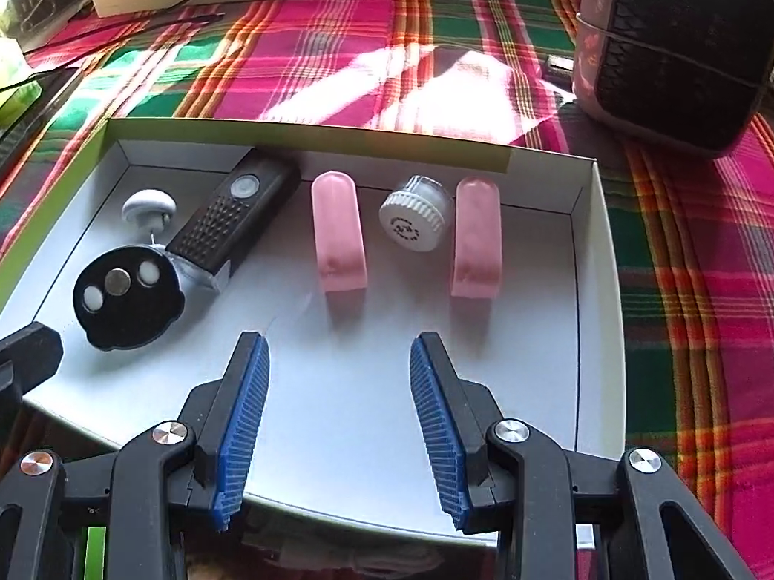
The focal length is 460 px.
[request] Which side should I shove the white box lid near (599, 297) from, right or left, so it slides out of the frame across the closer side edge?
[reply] Left.
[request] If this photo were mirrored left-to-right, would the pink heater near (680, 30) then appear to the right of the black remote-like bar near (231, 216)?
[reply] No.
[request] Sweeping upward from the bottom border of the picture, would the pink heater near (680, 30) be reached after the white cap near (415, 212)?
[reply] Yes.
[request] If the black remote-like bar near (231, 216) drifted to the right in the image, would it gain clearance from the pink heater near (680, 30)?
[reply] No.
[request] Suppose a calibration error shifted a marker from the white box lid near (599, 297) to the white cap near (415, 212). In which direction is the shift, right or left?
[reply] Left.
